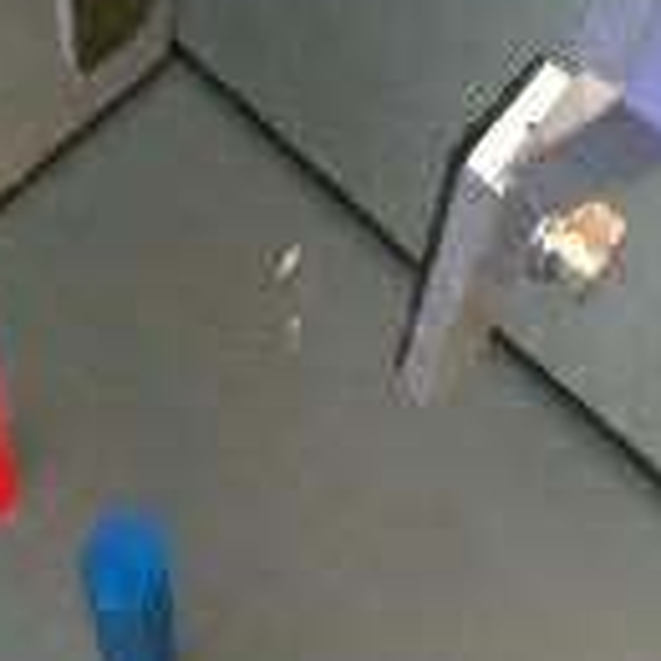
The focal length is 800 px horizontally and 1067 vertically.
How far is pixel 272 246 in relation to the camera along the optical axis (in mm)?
384

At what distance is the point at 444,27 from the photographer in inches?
14.14

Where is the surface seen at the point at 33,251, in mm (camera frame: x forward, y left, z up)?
(364, 142, 28)

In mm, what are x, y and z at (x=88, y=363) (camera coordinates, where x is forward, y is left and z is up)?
(340, 106, -11)

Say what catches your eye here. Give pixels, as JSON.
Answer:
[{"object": "small round silvery screw", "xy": [582, 241]}]

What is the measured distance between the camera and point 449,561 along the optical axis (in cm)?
32.1

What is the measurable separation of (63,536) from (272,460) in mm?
88

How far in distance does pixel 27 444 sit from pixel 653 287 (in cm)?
26.0

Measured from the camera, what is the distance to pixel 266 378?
0.349m

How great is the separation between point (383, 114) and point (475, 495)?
13.9 cm

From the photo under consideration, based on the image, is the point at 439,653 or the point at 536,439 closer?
the point at 439,653

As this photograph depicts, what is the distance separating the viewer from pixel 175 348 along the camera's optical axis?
35.0 cm

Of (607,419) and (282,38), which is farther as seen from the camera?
(282,38)

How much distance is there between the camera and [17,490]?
0.308 m

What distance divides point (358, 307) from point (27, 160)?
0.170 meters

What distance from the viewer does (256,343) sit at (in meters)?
0.357

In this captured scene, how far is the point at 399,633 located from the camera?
305 mm

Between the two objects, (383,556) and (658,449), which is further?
(658,449)
